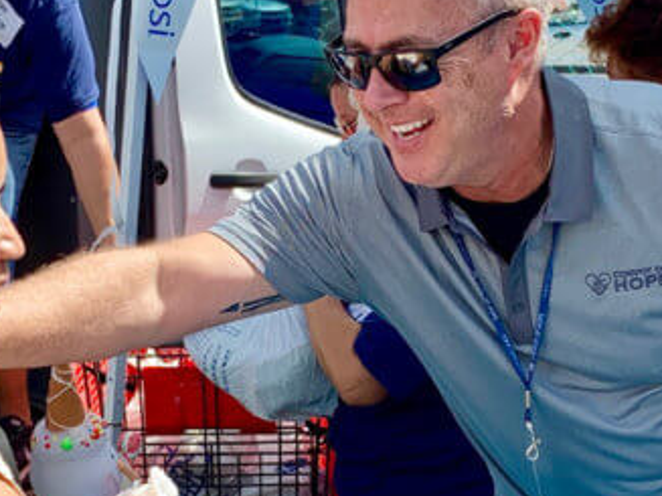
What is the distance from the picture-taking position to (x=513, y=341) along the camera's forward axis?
6.47ft

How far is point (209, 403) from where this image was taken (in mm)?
3164

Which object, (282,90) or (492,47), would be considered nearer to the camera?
(492,47)

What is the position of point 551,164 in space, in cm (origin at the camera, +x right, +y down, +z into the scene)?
(34, -13, 195)

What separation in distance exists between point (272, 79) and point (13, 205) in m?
1.34

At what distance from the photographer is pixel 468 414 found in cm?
207

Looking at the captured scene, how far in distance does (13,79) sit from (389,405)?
2.11 m

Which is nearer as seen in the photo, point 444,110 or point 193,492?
point 444,110

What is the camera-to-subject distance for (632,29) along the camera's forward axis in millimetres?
3313

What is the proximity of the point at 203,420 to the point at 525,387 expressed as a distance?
138 centimetres

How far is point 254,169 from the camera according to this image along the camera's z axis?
15.5 ft

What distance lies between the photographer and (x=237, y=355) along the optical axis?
282cm

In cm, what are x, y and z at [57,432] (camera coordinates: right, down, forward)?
(-63, 42, 279)

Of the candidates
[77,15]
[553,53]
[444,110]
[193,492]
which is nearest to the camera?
[444,110]

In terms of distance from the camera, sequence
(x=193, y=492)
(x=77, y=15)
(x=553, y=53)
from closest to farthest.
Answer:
(x=193, y=492)
(x=77, y=15)
(x=553, y=53)

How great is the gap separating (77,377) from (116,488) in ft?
1.95

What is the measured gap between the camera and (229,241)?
6.91 feet

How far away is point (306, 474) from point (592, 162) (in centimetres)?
145

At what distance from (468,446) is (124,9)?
2.65m

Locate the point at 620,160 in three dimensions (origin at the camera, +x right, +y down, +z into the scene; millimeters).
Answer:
(443, -132, 1927)

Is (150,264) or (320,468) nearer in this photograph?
(150,264)

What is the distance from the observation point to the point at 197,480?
10.1 feet

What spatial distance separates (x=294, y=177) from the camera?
2152mm
